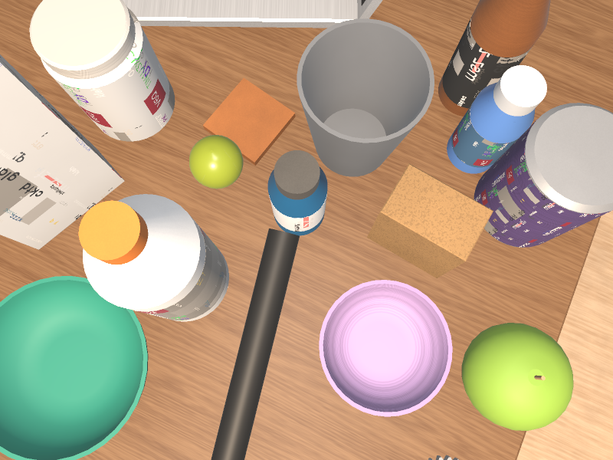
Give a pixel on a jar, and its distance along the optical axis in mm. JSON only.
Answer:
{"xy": [104, 65], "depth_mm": 332}

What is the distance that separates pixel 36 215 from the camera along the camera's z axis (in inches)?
14.78

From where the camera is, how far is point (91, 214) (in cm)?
25.2

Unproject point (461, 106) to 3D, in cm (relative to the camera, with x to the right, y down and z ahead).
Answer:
(13.0, -10.3, 42.8)

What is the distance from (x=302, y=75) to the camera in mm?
340

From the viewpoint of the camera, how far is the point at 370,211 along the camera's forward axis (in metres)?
0.422

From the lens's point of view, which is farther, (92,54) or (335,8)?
(335,8)

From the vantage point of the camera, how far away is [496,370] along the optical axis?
0.333 m

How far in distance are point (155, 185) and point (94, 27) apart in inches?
5.28

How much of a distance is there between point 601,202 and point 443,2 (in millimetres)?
255

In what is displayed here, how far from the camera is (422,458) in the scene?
378 mm

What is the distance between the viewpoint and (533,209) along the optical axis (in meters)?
0.337

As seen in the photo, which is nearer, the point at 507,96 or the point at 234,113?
the point at 507,96

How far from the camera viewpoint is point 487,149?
0.381m

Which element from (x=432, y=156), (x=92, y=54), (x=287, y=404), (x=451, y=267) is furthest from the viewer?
(x=432, y=156)

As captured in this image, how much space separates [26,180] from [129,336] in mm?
134

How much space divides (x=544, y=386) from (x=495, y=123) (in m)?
0.176

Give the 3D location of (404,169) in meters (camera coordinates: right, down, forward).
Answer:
(0.082, -0.051, 0.431)
